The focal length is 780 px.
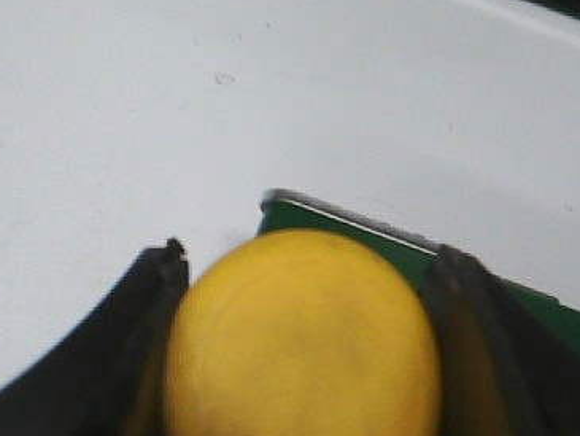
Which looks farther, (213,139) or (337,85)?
(337,85)

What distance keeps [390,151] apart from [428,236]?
0.045 metres

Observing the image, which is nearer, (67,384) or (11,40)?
(67,384)

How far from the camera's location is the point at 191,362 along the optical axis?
0.343 feet

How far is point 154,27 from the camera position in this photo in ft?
1.233

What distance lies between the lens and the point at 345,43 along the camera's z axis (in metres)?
0.392

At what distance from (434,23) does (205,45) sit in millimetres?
124

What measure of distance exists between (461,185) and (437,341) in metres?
0.267

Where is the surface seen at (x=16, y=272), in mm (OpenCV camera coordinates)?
(-111, 22, 325)

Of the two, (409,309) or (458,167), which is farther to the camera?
(458,167)

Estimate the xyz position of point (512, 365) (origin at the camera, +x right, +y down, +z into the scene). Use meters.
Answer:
(0.025, 0.016, 0.089)

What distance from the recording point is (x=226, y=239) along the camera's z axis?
13.52 inches

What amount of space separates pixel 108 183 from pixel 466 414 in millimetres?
264

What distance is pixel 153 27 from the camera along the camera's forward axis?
0.376 meters

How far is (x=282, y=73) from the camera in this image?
1.243ft

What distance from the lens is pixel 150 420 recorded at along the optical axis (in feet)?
0.335

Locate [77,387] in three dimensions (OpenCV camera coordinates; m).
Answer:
(-0.022, 0.017, 0.083)

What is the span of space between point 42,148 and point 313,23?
14.8cm

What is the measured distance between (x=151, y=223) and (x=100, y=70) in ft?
0.261

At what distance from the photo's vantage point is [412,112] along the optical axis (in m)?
0.384

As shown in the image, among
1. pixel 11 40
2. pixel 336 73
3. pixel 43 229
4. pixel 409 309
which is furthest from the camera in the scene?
pixel 336 73

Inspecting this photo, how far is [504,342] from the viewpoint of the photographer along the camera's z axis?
94mm

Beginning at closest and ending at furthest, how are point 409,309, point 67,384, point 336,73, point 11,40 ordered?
point 67,384, point 409,309, point 11,40, point 336,73
